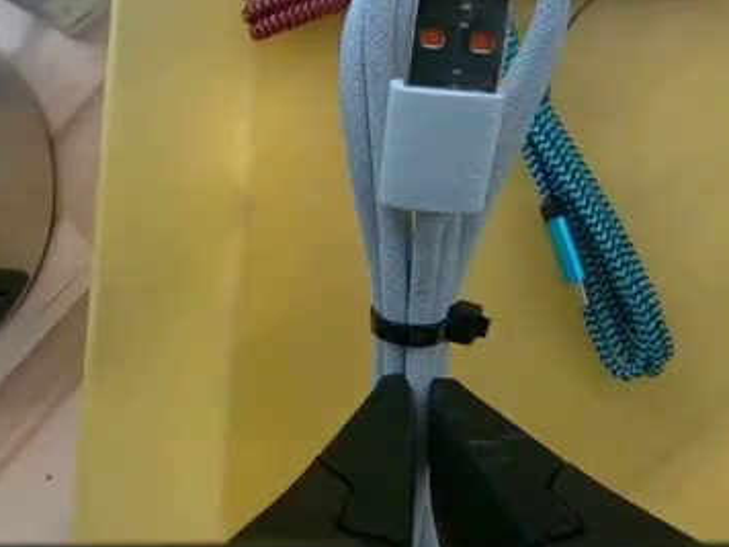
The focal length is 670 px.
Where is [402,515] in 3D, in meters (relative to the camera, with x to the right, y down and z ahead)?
(0.004, 0.023, 0.062)

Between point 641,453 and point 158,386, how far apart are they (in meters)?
0.145

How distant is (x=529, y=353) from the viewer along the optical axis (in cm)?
20.2

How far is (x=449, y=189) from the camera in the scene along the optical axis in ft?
0.308

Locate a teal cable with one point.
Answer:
(590,267)

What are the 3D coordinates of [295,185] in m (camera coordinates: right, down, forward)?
(-0.023, -0.029, 0.218)

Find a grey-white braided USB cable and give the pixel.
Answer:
[431,160]

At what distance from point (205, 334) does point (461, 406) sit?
138 millimetres

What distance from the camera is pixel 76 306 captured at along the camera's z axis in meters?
0.233

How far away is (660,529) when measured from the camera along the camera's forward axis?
6.0cm

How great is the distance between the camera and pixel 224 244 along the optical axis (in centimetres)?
21.8

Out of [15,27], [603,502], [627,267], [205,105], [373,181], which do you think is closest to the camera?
[603,502]

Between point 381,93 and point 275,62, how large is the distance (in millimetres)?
137

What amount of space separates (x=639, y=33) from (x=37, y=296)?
216 mm

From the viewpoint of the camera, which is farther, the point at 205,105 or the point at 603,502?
the point at 205,105

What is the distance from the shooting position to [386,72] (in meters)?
0.094

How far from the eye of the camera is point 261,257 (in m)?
0.220

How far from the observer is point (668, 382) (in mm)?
193
